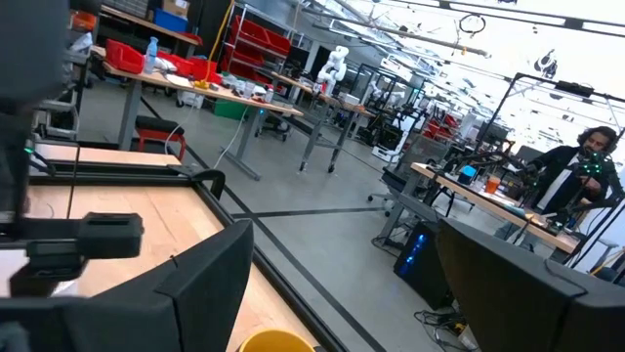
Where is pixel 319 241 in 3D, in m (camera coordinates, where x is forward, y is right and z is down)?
(2.558, 0.048, 0.513)

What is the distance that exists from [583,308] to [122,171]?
79.0cm

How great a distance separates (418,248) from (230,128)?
3.125m

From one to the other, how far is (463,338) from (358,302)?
2.334 ft

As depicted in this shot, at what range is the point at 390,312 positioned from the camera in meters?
2.065

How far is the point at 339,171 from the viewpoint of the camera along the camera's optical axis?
457.2 cm

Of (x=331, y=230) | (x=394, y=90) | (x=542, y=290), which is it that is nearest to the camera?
(x=542, y=290)

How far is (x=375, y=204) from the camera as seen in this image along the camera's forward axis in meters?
3.848

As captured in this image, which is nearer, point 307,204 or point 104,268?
point 104,268

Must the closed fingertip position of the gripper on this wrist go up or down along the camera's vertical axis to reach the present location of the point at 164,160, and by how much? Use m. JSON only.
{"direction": "up", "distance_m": 0.063}

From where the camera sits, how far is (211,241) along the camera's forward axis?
0.279 ft

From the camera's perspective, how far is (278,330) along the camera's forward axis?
32.9 centimetres

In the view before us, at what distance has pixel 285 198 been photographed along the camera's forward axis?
3.049 meters

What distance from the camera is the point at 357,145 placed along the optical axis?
6.085 metres

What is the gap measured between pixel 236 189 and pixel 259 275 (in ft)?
7.687

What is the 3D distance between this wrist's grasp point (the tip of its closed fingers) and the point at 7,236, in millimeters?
193

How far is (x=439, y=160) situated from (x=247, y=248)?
3.101m

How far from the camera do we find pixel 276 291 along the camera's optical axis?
543 millimetres

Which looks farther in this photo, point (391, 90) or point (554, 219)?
point (391, 90)

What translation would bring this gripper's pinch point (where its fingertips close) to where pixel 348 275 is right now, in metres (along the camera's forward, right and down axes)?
(2.151, 0.235, 0.681)

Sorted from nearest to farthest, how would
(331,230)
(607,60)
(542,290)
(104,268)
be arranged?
1. (542,290)
2. (104,268)
3. (331,230)
4. (607,60)

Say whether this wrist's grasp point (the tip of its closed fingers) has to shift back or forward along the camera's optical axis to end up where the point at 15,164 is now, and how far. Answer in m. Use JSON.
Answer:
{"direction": "forward", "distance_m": 0.056}

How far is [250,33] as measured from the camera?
494.5 centimetres

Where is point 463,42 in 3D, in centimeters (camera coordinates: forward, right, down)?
(462.6, 220.9, -199.4)

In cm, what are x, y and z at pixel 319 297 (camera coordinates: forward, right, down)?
(192.6, 3.6, 73.4)

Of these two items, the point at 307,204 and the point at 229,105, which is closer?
the point at 307,204

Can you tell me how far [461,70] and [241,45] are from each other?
3.423m
